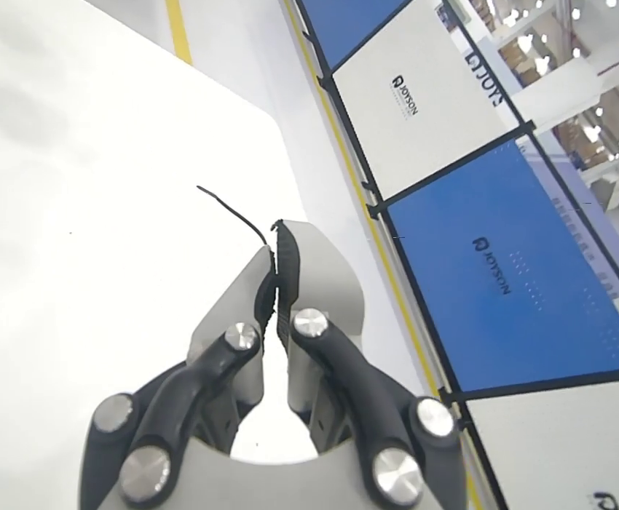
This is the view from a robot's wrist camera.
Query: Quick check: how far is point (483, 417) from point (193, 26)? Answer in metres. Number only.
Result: 2.72
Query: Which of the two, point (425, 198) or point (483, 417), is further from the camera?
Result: point (425, 198)
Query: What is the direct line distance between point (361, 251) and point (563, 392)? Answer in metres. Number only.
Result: 1.25
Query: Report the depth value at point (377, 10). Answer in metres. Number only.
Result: 2.61
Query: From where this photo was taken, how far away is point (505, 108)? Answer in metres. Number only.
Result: 2.10
